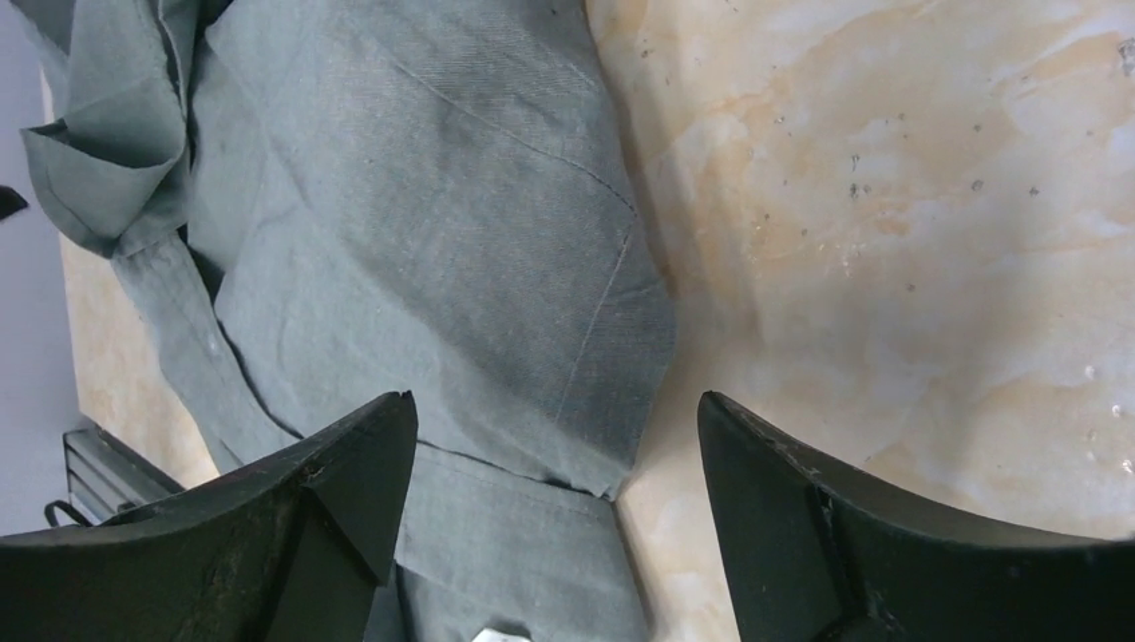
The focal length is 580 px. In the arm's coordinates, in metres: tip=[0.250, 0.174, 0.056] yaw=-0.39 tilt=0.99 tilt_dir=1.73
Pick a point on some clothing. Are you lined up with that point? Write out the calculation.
Clothing: at (332, 170)
Where the gripper would land if lowered straight down: (606, 391)
Offset right in the image ≈ -0.080 m
Offset up in the image ≈ 0.066 m
Image right, in the arm's axes = (cos(yaw), sin(yaw)) = (cos(-0.39), sin(-0.39)) = (0.925, -0.380)
Image up, in the arm's axes = (-sin(yaw), cos(yaw)) = (0.380, 0.925)
Move = offset right · image right + offset up · image up = -0.080 · (0.925, -0.380) + 0.066 · (0.380, 0.925) = (-0.049, 0.091) m
New position = tip + move = (0.250, 0.174) + (-0.049, 0.091) = (0.201, 0.265) m
Length of the move = √((-0.049)² + 0.091²) = 0.103 m
Lined up (within 0.02 m)? 0.103 ≥ 0.02, so no
